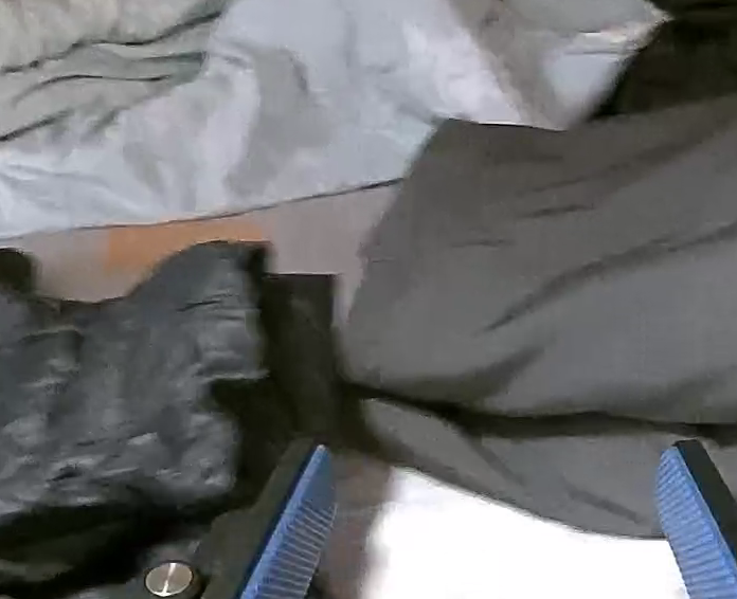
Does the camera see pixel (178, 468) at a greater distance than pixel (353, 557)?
No
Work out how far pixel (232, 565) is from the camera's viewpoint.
Depth: 81 millimetres.
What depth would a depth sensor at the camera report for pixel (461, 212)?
Its depth is about 270 millimetres.
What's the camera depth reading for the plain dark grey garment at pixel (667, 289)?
Depth: 201 millimetres.
